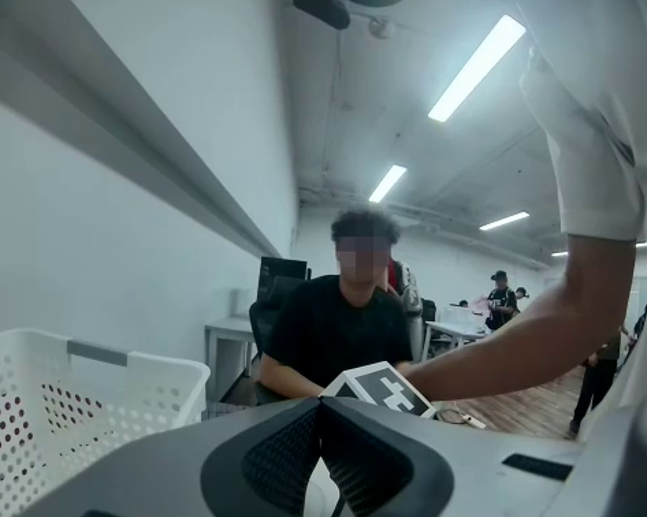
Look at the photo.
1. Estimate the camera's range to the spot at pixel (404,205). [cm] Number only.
533.0
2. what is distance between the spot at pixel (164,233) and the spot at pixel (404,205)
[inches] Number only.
217.4
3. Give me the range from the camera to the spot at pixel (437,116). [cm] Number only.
195.3
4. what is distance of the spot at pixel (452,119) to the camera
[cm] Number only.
257.0
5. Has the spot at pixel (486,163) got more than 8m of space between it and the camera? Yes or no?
no
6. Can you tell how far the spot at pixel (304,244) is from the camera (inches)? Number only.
216.5
